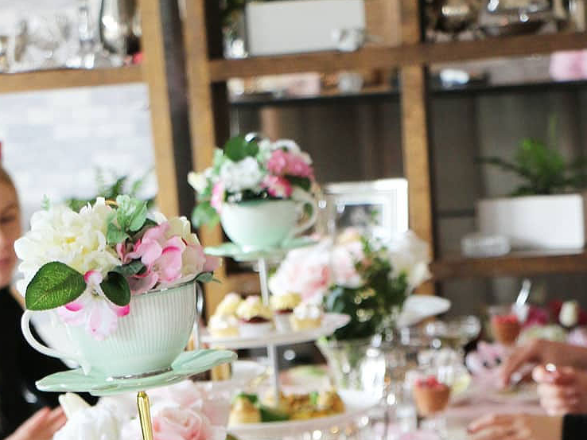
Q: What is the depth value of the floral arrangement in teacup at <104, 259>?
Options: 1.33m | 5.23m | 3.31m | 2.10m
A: 1.33m
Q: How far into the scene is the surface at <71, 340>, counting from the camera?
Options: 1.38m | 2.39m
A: 1.38m
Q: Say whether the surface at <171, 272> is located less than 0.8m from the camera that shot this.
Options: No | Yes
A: No
